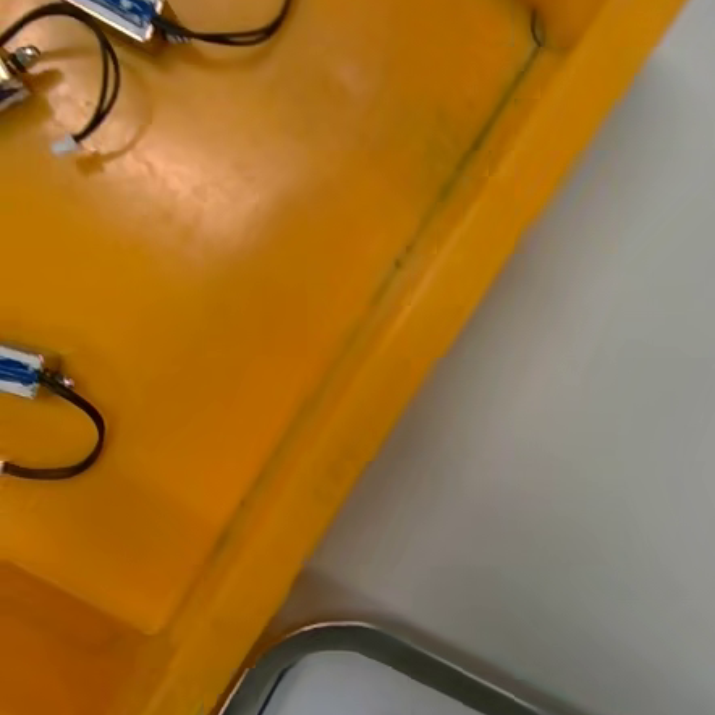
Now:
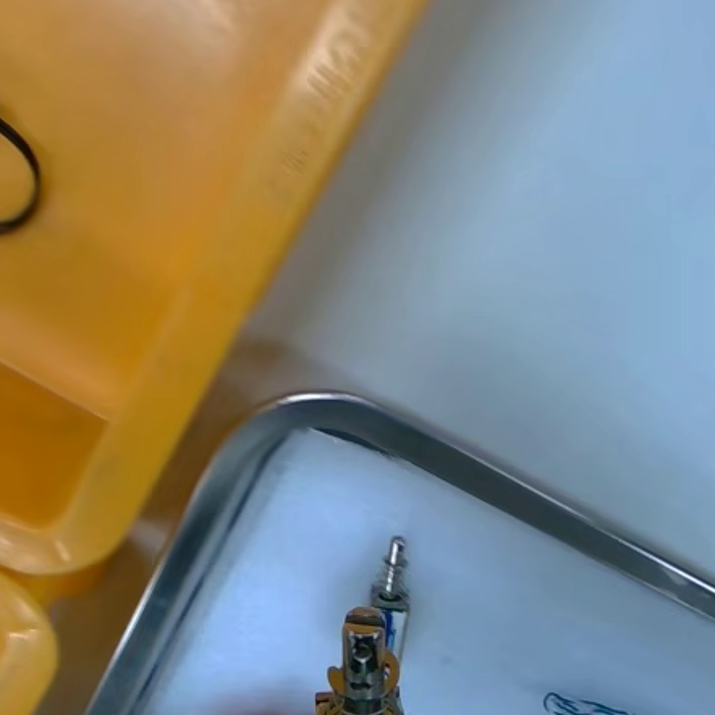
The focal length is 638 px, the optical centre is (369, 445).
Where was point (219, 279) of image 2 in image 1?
[268, 564]
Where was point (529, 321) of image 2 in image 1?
[516, 550]
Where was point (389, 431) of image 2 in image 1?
[397, 656]
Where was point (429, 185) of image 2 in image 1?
[431, 442]
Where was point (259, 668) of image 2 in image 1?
out of view
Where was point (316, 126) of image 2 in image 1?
[351, 455]
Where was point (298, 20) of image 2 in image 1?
[327, 320]
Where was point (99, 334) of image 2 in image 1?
[142, 558]
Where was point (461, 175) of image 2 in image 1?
[458, 435]
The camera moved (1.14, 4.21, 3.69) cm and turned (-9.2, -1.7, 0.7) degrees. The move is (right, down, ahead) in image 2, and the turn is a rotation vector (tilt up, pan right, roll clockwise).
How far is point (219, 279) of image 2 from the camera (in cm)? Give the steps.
Match in image 1: (268, 564)
Lens distortion: small
With the camera's turn undone = (268, 564) rotated by (9.2, 1.7, -0.7) degrees = (290, 461)
Disparity in y = 461 − 279 = 182 px
Pixels from centre = 461 − 445 = 16 px
Depth = (focal length × move down − pixels from centre × move ahead) / disparity = (638 × 4.21 − 16 × 3.69) / 182 = (2685.98 − 59.04) / 182 = 2626.94 / 182 = 14.4 cm
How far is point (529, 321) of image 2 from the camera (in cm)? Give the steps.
Match in image 1: (516, 550)
Lens distortion: small
With the camera's turn undone = (516, 550) rotated by (9.2, 1.7, -0.7) degrees = (535, 445)
Disparity in y = 445 − 321 = 124 px
Pixels from centre = 445 − 445 = 0 px
Depth = (focal length × move down − pixels from centre × move ahead) / disparity = (638 × 4.21 − 0 × 3.69) / 124 = (2685.98 − 0) / 124 = 2685.98 / 124 = 21.7 cm
